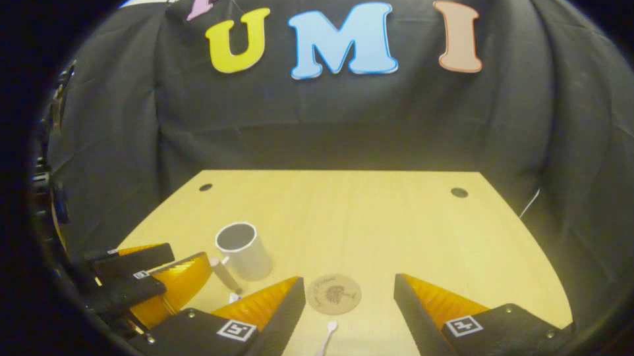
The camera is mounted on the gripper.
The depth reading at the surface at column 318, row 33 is 541 mm.
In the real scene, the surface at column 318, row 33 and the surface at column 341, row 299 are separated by 791 mm, point to point.
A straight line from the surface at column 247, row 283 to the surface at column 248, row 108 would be 682 mm long.
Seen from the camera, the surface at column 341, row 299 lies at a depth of 256 mm.
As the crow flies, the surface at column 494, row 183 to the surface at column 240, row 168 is 1031 mm.
